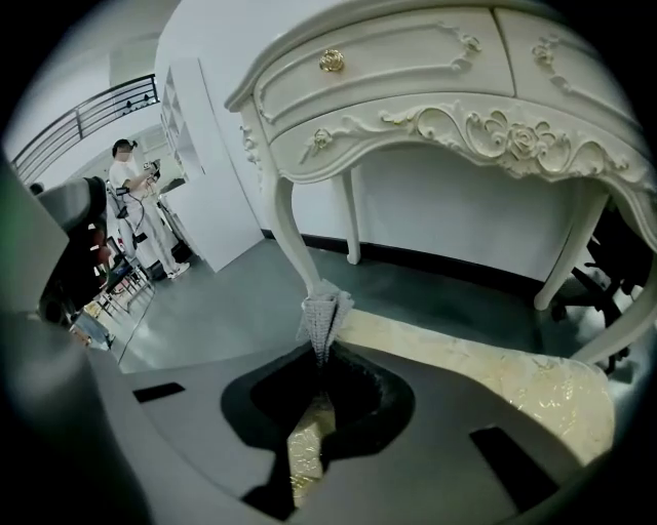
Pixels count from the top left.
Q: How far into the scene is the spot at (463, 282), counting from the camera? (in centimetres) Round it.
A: 59
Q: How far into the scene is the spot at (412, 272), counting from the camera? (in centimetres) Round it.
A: 73
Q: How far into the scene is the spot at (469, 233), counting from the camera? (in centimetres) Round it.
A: 48
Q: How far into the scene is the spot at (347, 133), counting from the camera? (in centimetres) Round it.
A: 17
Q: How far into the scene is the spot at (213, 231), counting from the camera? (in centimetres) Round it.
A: 111
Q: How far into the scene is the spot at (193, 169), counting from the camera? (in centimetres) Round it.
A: 92
